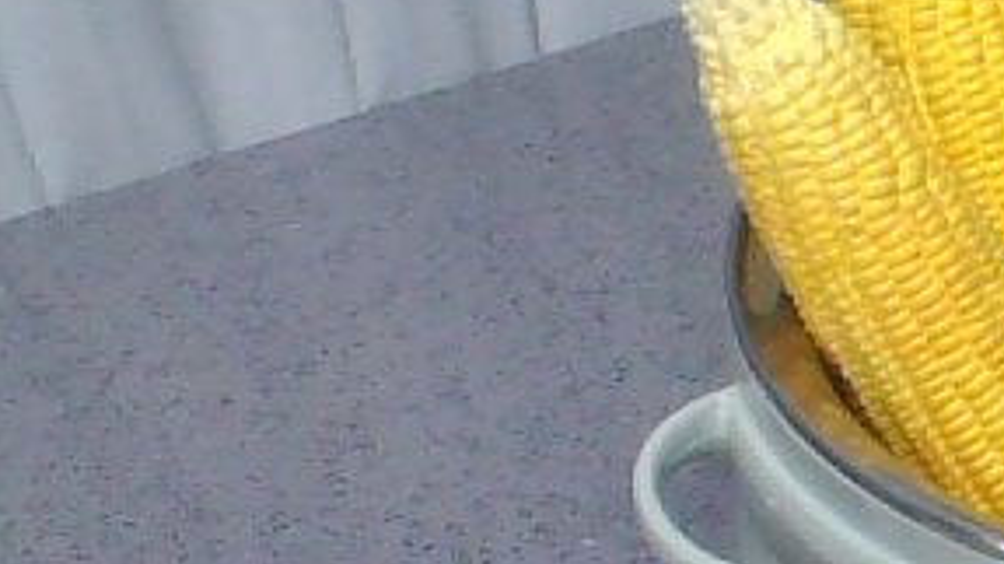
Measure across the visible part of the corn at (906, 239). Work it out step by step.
Physical span ~ 4.5 cm
Opposite edges: (800, 307), (972, 198)
Span in pixels = sqrt((972 - 800)**2 + (307 - 198)**2) = 204 px
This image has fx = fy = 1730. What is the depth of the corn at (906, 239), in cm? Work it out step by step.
Depth = focal length * physical span / span in pixels = 1730 * 4.5 / 204 = 38.2 cm
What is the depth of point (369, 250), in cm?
66.5
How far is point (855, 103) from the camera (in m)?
0.372
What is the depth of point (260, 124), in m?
0.729
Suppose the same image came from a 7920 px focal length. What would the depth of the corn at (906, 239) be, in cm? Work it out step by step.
Depth = focal length * physical span / span in pixels = 7920 * 4.5 / 204 = 174.7 cm
